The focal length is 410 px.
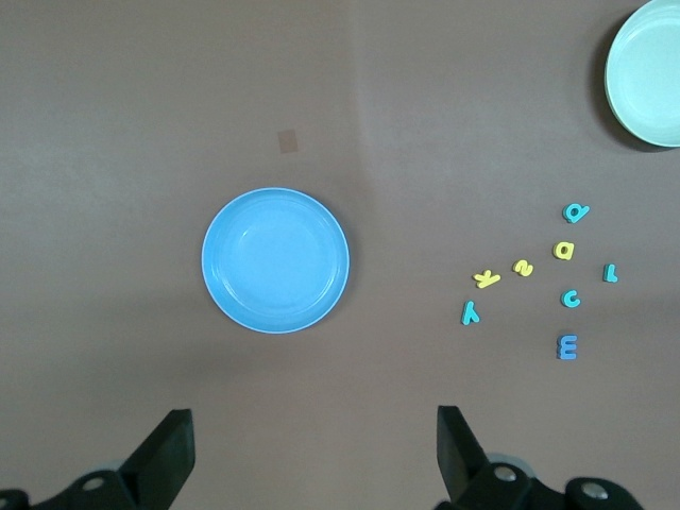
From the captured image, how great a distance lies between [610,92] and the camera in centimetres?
55.0

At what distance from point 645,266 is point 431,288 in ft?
1.046

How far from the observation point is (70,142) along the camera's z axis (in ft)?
1.800

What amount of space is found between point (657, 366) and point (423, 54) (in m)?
0.576

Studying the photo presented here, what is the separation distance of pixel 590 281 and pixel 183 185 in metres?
0.597

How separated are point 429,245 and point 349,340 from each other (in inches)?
7.01

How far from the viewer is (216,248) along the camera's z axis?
558 mm

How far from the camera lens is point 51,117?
1.785 feet

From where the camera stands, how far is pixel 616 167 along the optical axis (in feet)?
1.908

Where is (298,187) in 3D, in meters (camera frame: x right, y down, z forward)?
(-0.062, -0.099, 0.567)

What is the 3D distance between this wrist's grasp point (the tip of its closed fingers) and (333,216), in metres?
0.427

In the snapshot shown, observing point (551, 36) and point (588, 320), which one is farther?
point (588, 320)

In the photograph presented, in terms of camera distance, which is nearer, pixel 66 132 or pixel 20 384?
pixel 66 132

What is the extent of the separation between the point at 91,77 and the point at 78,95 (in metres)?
0.030

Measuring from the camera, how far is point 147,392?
59.2 centimetres

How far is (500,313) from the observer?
1.968 ft

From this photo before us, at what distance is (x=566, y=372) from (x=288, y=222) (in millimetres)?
469

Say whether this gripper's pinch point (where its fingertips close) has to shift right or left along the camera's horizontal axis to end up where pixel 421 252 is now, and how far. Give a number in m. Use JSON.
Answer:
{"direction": "right", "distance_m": 0.121}

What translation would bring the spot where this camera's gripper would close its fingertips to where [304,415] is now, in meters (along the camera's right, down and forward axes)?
(-0.047, 0.168, 0.441)

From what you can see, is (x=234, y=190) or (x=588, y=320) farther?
(x=588, y=320)

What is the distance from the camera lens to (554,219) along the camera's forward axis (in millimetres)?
587

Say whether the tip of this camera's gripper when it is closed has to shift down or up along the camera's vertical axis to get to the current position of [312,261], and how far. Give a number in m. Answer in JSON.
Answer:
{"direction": "up", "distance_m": 0.059}

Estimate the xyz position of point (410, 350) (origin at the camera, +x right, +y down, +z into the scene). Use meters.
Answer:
(0.098, 0.132, 0.601)

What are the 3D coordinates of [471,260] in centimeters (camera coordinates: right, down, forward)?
(18.3, 0.2, 58.9)

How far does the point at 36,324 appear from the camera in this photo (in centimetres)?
57.5
